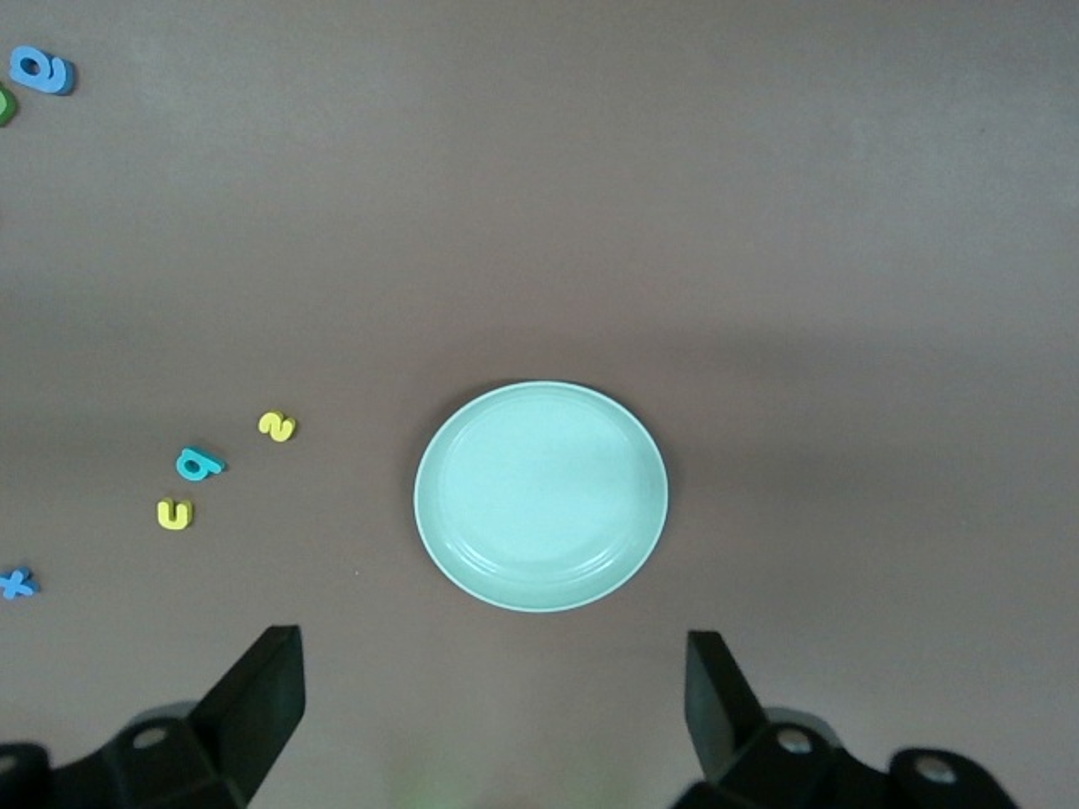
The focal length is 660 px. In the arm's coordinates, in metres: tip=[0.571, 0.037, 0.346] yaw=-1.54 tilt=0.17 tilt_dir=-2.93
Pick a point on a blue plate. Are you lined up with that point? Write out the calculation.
Blue plate: pixel (542, 484)
Going straight down, the gripper lands at: (509, 358)
Gap right in the picture ≈ 0.023 m
Gap up in the picture ≈ -0.104 m
Picture right, in the arm's axes = (cos(yaw), sin(yaw)) = (cos(-1.54), sin(-1.54)) = (0.031, -1.000)
Picture up, in the arm's axes = (-sin(yaw), cos(yaw)) = (1.000, 0.031)
Move = gap right × picture right + gap up × picture up = 0.023 × (0.031, -1.000) + (-0.104) × (1.000, 0.031) = (-0.103, -0.026) m
Target = tip + move = (0.571, 0.037) + (-0.103, -0.026) = (0.468, 0.011) m
Distance to move = √((-0.103)² + (-0.026)²) = 0.106 m
Lined up (within 0.02 m)? 0.106 ≥ 0.02, so no
